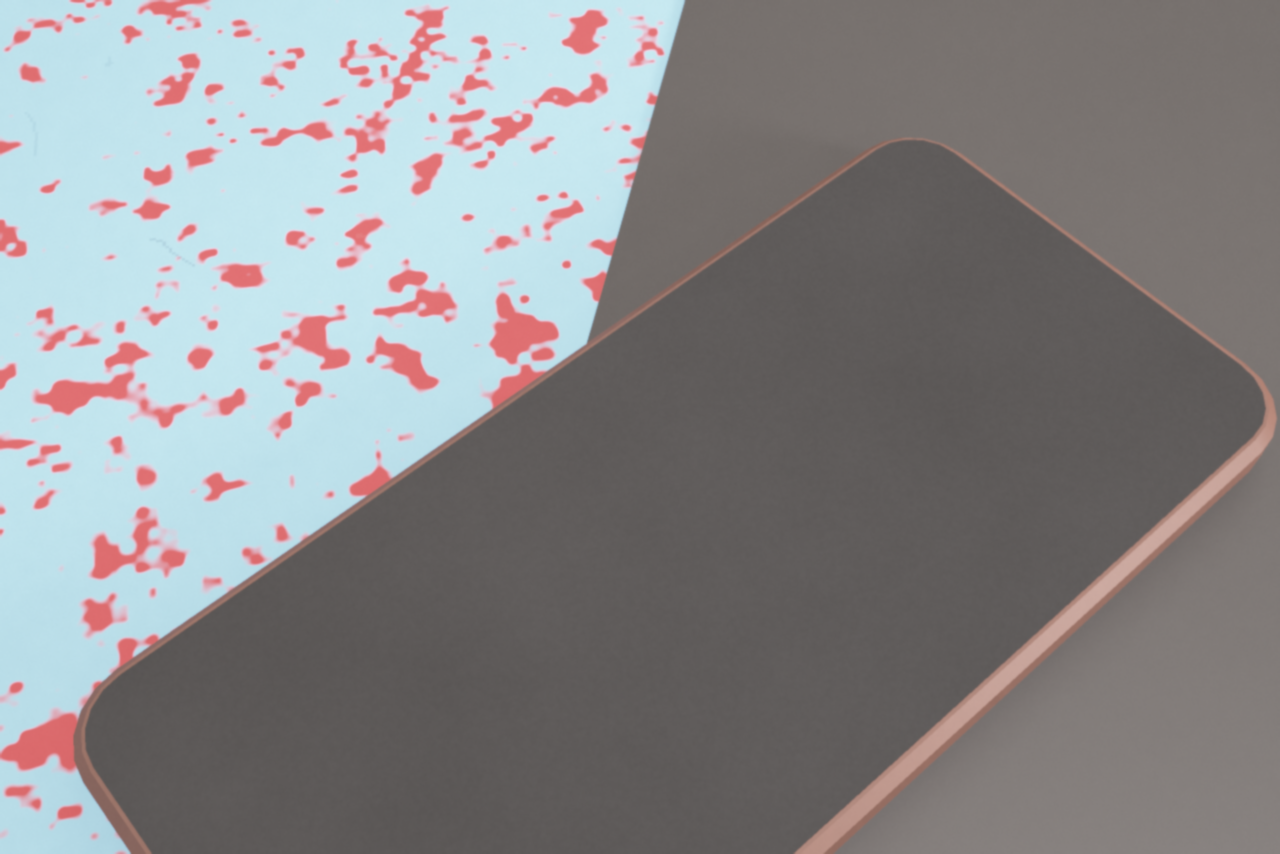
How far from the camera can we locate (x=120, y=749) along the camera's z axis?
17.8 centimetres

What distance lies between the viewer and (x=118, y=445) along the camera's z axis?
0.696 ft

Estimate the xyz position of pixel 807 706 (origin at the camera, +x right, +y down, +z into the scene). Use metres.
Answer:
(0.021, 0.034, 0.179)

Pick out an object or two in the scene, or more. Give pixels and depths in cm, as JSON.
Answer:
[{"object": "phone", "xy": [705, 555], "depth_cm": 19.1}]

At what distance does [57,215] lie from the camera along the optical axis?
0.776ft

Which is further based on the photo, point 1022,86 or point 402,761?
point 1022,86

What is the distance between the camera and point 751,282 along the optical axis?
0.216 m

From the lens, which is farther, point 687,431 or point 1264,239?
point 1264,239

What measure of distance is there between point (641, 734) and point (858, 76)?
0.127 metres

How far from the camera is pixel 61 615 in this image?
0.197m

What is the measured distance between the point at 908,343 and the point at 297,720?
98 millimetres

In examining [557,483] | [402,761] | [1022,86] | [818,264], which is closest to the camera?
[402,761]

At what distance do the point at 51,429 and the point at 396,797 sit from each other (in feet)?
0.269

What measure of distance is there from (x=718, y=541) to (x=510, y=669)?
0.032m

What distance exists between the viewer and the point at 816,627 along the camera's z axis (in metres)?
0.185

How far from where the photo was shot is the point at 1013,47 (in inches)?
9.99

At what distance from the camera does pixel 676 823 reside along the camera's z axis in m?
0.172

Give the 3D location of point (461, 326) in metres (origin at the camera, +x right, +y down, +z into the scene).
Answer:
(-0.027, -0.015, 0.223)
